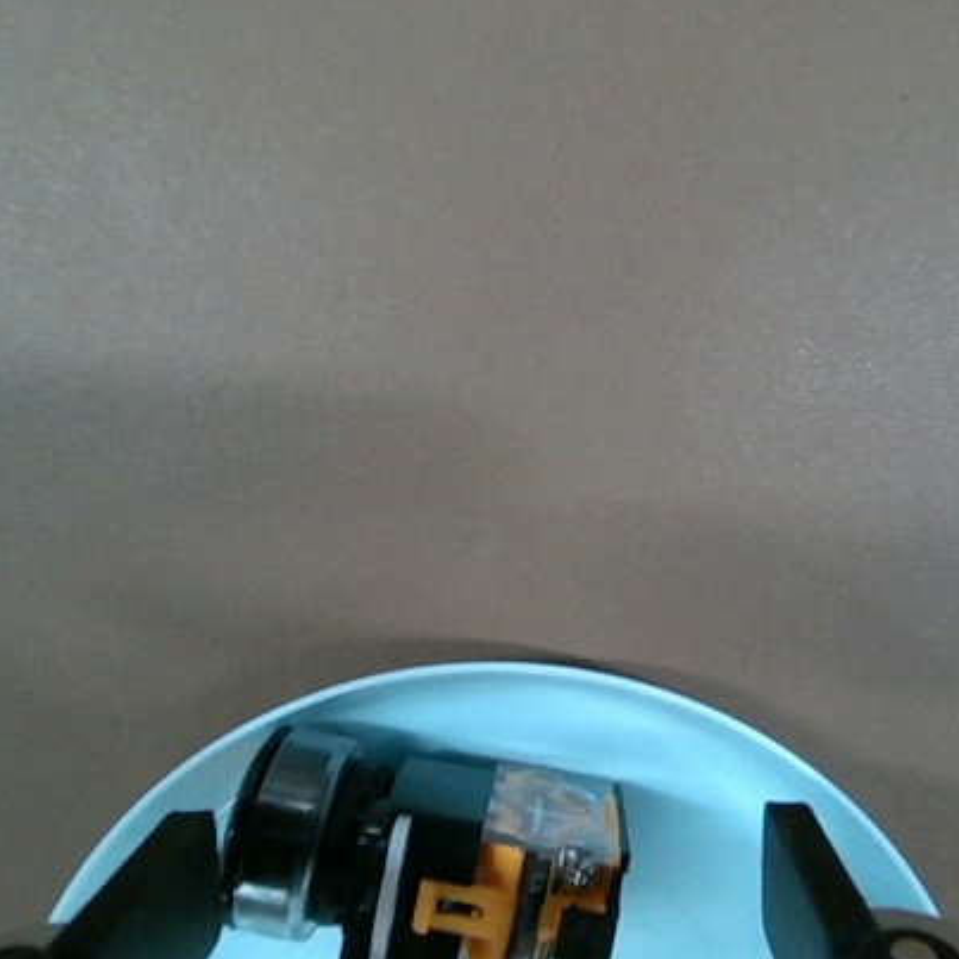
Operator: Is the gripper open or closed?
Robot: The gripper is open, with its two fingers wide apart.
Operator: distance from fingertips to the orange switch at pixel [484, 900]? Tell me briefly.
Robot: My estimate: 15 mm.
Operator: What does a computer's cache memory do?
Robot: It keeps often-used data close to the processor so it can be reached faster.
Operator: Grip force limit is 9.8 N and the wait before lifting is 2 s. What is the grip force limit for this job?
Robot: The grip force limit is 9.8 N.
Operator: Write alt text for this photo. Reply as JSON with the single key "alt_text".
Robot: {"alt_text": "A black and orange electrical part with a silver ring lies in a light blue round container on a brownish-grey surface, between two dark gripper fingers."}
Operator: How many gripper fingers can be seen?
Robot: Two gripper fingers can be seen.
